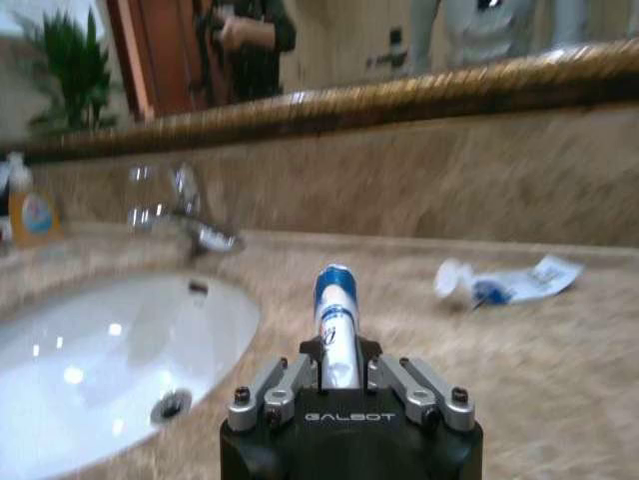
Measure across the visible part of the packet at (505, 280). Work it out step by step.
True span ≈ 15.0 cm
Endpoints: (433, 283), (575, 279)
Span in the image = √((575 − 433)² + (283 − 279)²) = 142 px
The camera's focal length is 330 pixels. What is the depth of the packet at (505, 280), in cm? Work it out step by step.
Distance = focal length × true span ÷ span in the image = 330 × 15.0 ÷ 142 = 34.9 cm
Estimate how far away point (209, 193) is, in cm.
64.7
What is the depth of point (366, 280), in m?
0.413
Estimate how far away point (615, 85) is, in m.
0.352
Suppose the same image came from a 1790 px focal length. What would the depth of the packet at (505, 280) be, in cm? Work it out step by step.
Distance = focal length × true span ÷ span in the image = 1790 × 15.0 ÷ 142 = 189.1 cm
